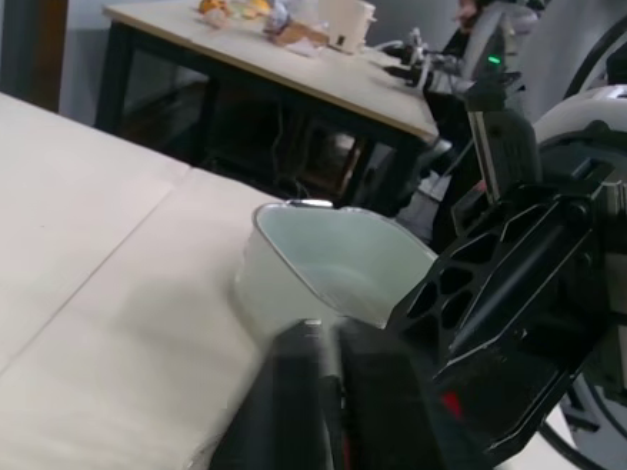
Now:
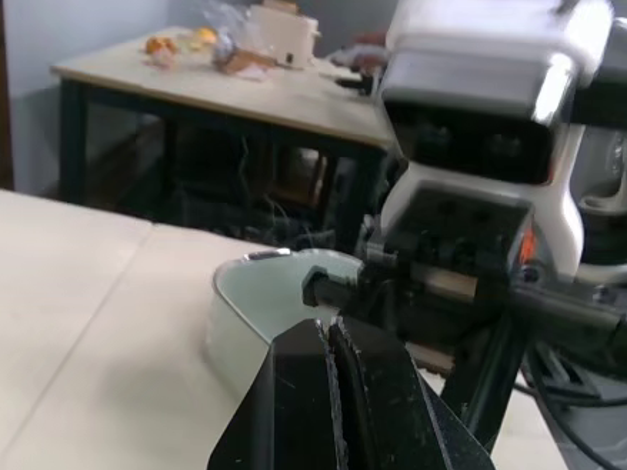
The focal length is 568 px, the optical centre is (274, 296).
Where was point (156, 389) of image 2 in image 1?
[178, 320]
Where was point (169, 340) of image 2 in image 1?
[196, 277]
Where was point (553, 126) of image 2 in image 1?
moved
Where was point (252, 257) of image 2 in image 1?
[293, 204]
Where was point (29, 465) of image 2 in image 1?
[43, 368]
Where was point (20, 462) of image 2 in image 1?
[35, 364]
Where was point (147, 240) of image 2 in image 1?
[183, 181]
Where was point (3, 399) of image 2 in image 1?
[24, 302]
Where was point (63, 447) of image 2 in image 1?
[79, 358]
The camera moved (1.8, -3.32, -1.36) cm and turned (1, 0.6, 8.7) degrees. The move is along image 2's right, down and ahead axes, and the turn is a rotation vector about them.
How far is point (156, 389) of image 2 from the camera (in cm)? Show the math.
Same point in image 1: (178, 320)
Lens distortion: small
With the camera's turn undone = (178, 320) rotated by (-1, -0.6, -8.7) degrees = (177, 345)
Shift in y = 345 - 389 = -44 px
Pixels from centre = 345 - 296 = 49 px
Depth = (focal length × move down - pixels from centre × move ahead) / shift = (568 × (-3.32) - 49 × (-1.36)) / (-44) = (-1885.76 - (-66.64)) / (-44) = -1819.12 / (-44) = 41.3 cm
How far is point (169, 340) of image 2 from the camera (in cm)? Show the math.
Same point in image 1: (196, 277)
Lens distortion: small
With the camera's turn undone = (196, 277) rotated by (-1, -0.6, -8.7) degrees = (189, 299)
Shift in y = 299 - 340 = -41 px
Pixels from centre = 299 - 296 = 3 px
Depth = (focal length × move down - pixels from centre × move ahead) / shift = (568 × (-3.32) - 3 × (-1.36)) / (-41) = (-1885.76 - (-4.08)) / (-41) = -1881.68 / (-41) = 45.9 cm
